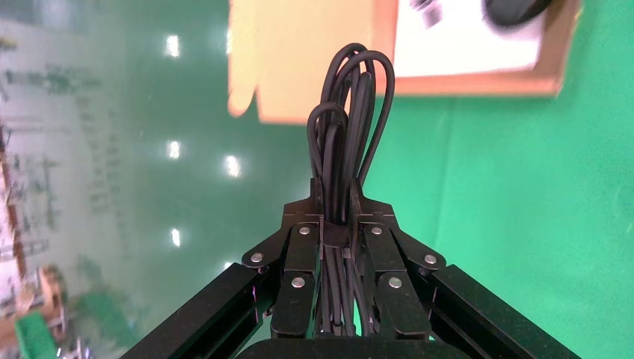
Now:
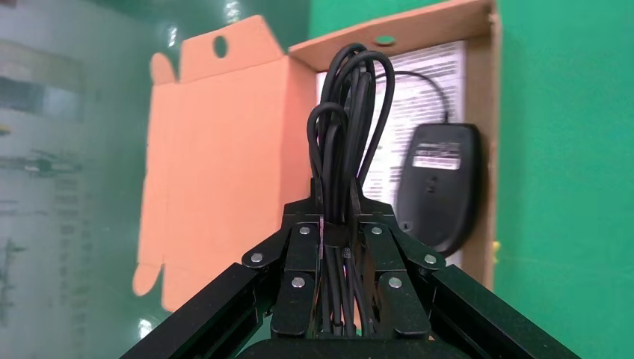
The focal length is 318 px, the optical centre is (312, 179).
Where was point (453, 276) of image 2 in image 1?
on the gripper
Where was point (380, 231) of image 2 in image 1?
on the gripper
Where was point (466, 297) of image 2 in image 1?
on the gripper
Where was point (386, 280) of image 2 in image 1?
on the gripper
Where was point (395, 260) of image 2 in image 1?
on the gripper
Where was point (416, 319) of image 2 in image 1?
on the gripper
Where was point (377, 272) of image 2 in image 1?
on the gripper
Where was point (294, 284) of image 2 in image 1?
on the gripper
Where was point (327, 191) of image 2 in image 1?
on the gripper
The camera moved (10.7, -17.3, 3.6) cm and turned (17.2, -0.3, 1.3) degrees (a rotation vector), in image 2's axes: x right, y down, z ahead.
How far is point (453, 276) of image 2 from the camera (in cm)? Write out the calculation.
In image 1: it moves with the camera, so can't triangulate
Estimated depth: about 9.9 cm
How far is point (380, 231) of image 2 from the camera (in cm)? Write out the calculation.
In image 1: it moves with the camera, so can't triangulate
Estimated depth: about 12.0 cm
